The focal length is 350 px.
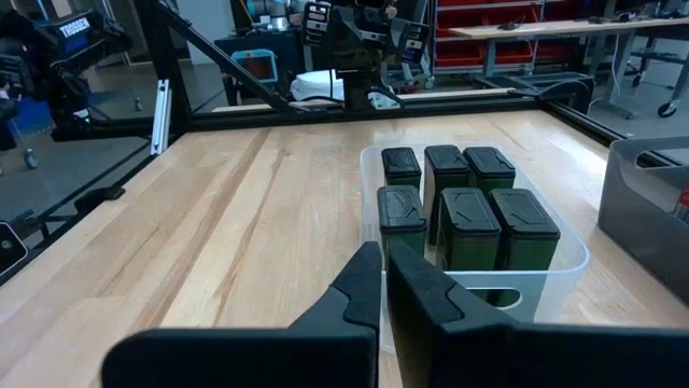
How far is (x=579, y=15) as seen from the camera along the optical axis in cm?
368.5

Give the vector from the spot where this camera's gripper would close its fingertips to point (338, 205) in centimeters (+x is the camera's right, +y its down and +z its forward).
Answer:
(-1.9, -0.6, 31.3)

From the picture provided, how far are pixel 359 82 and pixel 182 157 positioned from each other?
0.351m

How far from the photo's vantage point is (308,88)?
2441 mm

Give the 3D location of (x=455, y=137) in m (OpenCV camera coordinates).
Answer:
(0.189, -0.098, 0.593)

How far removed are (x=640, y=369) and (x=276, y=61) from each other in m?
2.786

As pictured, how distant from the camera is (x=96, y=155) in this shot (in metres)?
3.073

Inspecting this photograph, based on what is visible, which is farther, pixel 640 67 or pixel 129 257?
pixel 640 67

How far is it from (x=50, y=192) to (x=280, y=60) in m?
1.902

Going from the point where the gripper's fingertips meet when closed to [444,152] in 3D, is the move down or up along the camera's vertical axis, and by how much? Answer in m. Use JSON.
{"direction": "up", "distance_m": 0.058}

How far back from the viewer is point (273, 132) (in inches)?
26.79

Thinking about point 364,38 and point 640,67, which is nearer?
point 364,38

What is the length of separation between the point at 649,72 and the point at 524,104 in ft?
14.650

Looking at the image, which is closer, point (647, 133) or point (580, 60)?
point (647, 133)

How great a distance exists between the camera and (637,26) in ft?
9.852

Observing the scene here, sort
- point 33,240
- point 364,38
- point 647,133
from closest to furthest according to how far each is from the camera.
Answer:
point 33,240, point 364,38, point 647,133

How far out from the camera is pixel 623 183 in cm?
30.4

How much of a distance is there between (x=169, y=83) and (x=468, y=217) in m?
0.646

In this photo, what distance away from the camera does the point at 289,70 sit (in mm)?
2635

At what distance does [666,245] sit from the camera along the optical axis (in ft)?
0.875

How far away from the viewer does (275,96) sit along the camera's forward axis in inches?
27.23

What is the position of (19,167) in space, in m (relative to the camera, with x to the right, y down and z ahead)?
(-2.741, -0.232, 2.899)

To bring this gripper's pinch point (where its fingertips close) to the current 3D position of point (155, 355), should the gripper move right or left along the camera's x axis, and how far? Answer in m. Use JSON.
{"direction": "left", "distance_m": 0.030}

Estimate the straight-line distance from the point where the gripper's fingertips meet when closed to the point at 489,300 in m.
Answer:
0.132

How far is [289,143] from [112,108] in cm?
419.7

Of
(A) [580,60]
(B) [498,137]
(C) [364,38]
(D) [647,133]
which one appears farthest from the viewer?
(A) [580,60]

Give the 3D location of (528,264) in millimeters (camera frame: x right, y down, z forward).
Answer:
(116, 44, 220)
